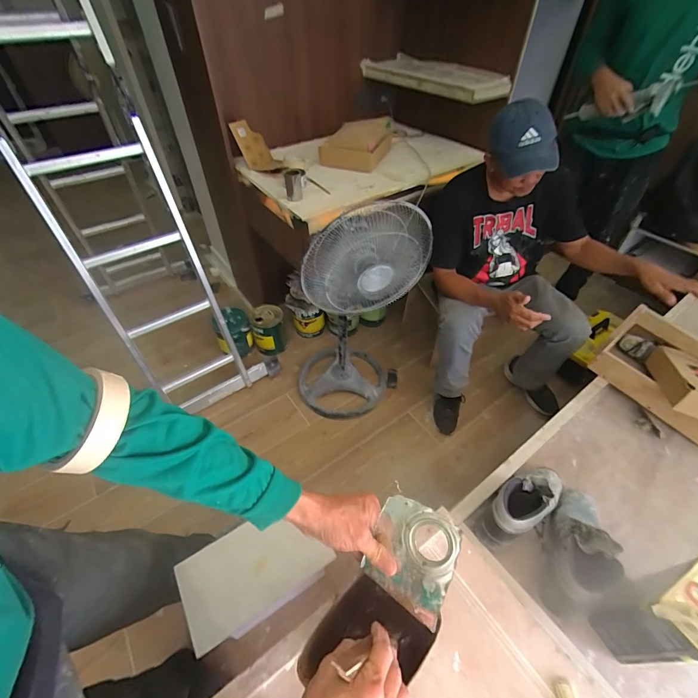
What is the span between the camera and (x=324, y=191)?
4.049 feet

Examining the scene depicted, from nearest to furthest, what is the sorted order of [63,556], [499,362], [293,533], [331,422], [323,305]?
1. [63,556]
2. [293,533]
3. [323,305]
4. [331,422]
5. [499,362]

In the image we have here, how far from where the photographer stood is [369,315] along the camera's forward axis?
185.8 centimetres

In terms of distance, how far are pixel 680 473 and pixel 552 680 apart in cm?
76.3

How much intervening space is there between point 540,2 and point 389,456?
1.919 metres

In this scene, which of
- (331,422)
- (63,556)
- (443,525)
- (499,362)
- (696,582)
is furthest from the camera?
(499,362)

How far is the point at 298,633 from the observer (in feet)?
1.919

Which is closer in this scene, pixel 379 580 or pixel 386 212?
pixel 379 580

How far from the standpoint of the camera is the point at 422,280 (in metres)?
1.553

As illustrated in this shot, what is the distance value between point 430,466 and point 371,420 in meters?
0.297

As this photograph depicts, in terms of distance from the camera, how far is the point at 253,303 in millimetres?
2102

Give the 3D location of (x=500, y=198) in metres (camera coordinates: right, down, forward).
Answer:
(0.520, -0.516, 1.199)

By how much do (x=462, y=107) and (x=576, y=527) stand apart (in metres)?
1.392

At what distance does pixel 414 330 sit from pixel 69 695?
1.712 meters

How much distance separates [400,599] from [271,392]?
1.286 metres

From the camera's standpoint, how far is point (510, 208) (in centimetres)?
121.5

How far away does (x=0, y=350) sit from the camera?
23.9 cm

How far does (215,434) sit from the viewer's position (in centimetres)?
37.9

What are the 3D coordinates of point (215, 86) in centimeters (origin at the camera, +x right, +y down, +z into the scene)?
(-54.8, -107.5, 142.5)

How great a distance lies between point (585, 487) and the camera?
3.174ft

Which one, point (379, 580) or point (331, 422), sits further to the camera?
point (331, 422)

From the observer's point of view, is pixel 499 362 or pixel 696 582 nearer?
pixel 696 582

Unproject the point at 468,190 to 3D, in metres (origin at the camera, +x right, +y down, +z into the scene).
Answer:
(0.435, -0.578, 1.267)
